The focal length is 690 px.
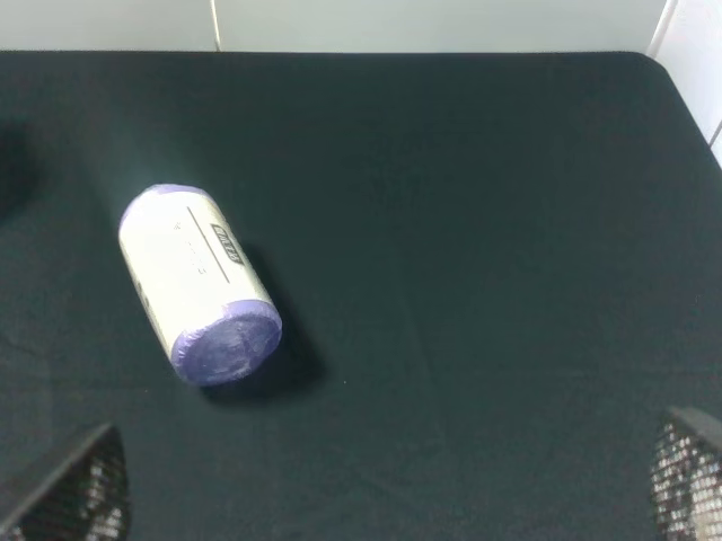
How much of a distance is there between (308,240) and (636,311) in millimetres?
230

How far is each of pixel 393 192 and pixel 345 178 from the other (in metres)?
0.039

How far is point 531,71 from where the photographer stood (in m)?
0.635

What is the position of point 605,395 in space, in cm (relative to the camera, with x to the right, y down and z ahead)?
(14.9, 7.6, 42.6)

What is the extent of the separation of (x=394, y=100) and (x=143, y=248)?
10.99 inches

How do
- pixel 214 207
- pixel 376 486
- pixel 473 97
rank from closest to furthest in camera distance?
pixel 376 486, pixel 214 207, pixel 473 97

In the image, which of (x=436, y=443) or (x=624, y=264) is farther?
(x=624, y=264)

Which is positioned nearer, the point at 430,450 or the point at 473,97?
the point at 430,450

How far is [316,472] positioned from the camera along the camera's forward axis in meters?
0.385

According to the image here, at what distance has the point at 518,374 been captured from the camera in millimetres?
431

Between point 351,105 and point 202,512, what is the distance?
1.173ft

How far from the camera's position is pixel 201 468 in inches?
15.07

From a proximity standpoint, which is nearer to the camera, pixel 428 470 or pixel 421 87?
pixel 428 470

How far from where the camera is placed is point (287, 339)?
438 millimetres

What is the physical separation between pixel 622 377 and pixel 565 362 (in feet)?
0.115

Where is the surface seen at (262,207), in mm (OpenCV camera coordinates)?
(-75, -47, 508)

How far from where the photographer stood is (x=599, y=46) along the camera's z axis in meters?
0.658

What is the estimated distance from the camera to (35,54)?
0.604m

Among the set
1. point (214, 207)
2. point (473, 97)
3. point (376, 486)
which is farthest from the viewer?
point (473, 97)

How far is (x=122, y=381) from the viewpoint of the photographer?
0.413 meters

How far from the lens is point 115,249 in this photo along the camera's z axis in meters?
0.476

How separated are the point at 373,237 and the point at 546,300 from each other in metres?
0.128

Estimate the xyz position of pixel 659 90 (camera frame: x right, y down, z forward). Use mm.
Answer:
(267, -164, 626)
